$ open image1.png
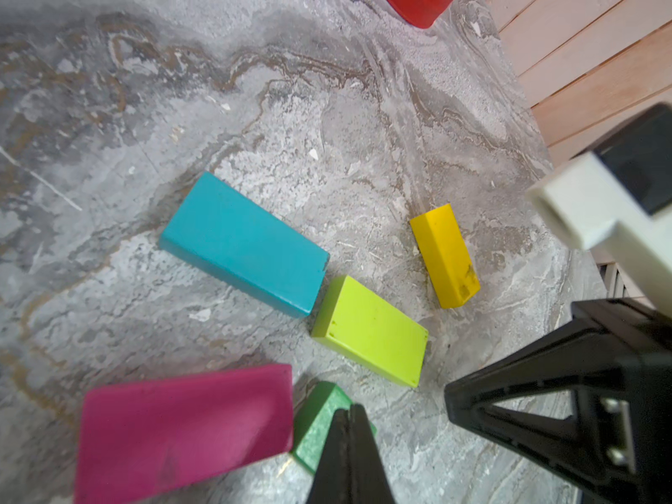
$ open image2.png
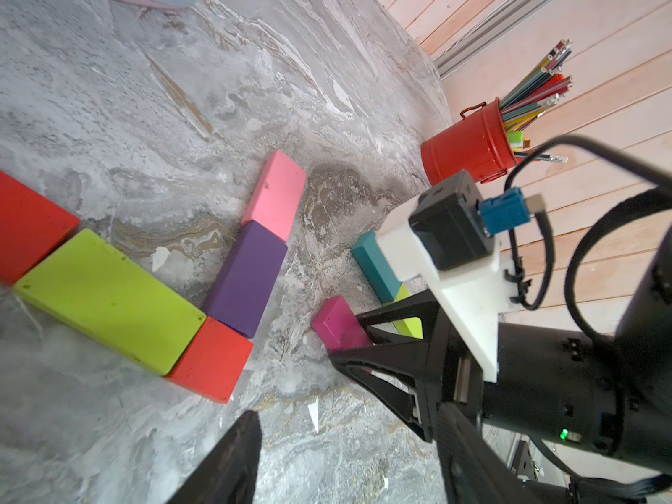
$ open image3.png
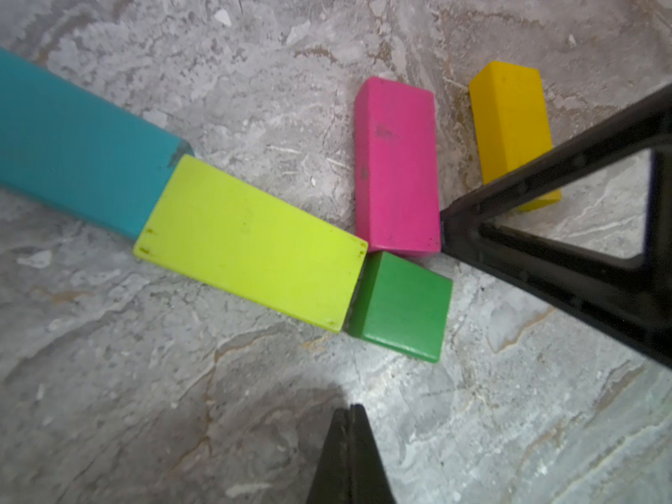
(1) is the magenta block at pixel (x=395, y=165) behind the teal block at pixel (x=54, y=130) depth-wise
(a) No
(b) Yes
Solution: b
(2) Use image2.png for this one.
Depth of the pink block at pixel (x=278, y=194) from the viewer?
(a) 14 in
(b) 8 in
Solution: b
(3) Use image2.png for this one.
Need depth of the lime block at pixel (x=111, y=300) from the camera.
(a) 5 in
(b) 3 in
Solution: a
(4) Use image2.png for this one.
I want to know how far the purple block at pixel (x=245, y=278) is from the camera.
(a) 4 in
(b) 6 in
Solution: b
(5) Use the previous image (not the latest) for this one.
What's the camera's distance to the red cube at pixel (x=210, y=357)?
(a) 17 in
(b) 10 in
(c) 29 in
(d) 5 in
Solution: d
